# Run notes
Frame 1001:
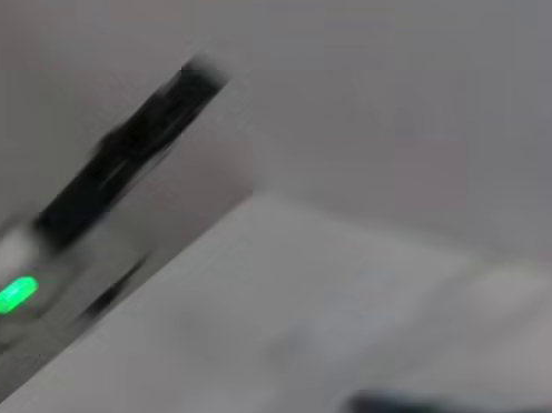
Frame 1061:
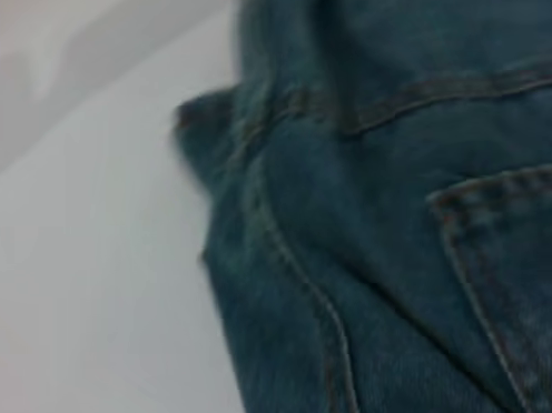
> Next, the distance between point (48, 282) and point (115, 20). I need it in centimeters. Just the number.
17.0
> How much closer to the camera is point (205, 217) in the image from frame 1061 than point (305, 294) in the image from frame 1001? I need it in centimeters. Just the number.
37.7
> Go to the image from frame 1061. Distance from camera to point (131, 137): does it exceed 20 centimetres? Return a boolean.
true
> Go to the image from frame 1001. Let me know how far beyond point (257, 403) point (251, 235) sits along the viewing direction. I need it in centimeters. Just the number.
26.4
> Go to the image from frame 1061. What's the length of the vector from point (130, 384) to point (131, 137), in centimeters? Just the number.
13.5
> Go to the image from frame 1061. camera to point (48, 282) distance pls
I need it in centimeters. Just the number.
33.8
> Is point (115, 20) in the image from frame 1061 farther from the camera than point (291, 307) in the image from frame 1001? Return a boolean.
false
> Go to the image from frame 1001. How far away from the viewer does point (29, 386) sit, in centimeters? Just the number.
81.8
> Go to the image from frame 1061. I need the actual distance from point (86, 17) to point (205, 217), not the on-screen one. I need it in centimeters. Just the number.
18.9
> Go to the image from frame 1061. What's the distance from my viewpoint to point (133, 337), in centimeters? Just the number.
30.1
